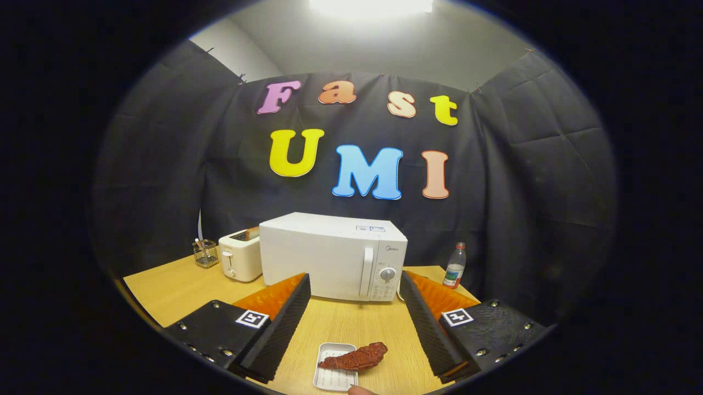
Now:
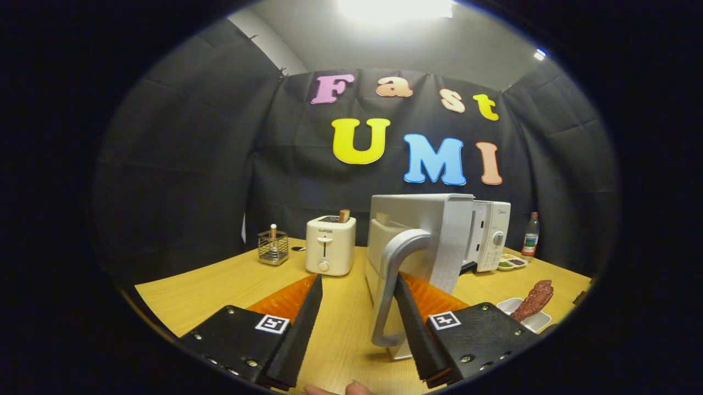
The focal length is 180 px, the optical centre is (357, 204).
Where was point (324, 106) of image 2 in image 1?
[268, 116]
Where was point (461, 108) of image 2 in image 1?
[411, 113]
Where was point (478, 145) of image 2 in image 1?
[424, 154]
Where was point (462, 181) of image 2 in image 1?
[397, 195]
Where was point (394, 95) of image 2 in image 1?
[335, 102]
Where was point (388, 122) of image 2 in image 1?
[322, 132]
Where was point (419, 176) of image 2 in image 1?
[348, 190]
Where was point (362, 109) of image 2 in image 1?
[301, 119]
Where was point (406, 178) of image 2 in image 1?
[334, 191]
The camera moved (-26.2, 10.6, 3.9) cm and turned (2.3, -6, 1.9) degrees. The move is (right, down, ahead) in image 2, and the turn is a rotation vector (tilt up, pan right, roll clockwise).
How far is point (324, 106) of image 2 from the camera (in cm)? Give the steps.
In image 1: (268, 116)
Lens distortion: too large to triangulate
Estimated depth ≈ 89.2 cm
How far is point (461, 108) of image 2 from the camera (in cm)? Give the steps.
In image 1: (411, 113)
Lens distortion: too large to triangulate
Estimated depth ≈ 84.4 cm
